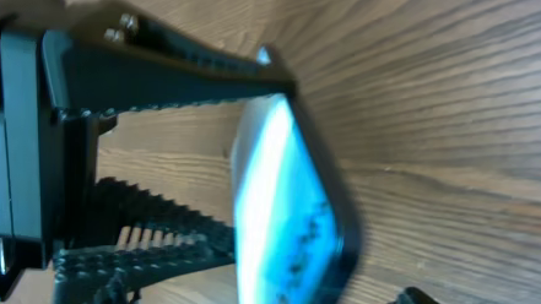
For point (258, 155) versus point (389, 146), the deeper object is point (389, 146).
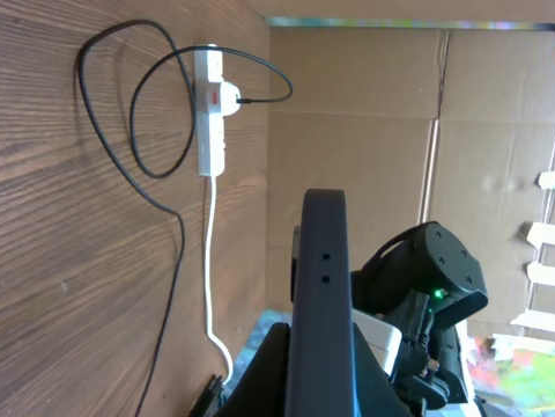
For point (147, 134) versus point (436, 374), the deeper object is point (147, 134).
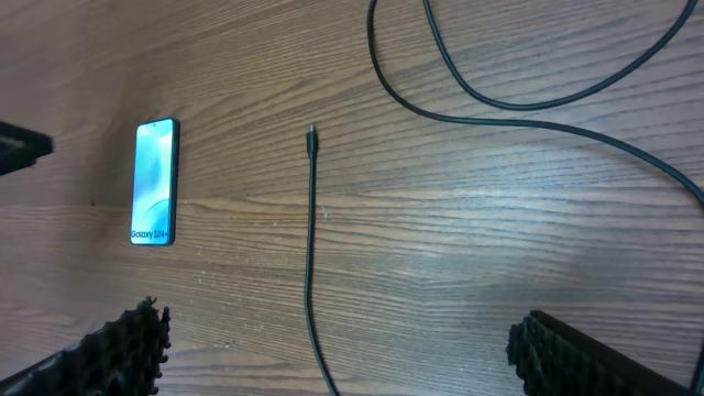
For point (410, 215) versus point (117, 173), the deeper object is point (117, 173).
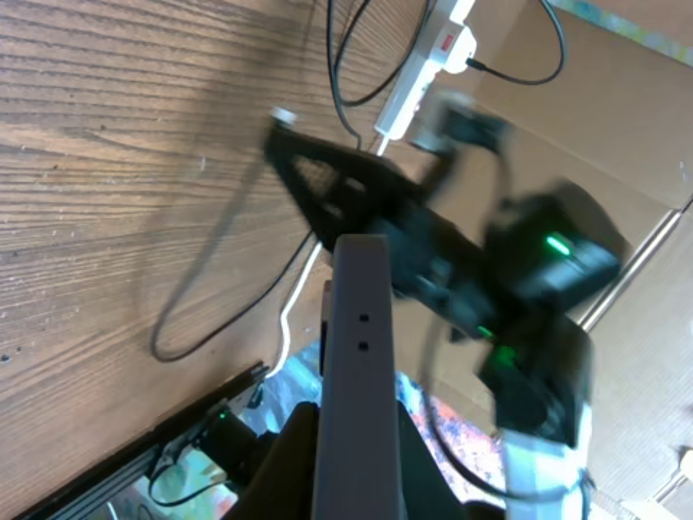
For point (341, 163) versus point (643, 35), the deeper object is point (643, 35).
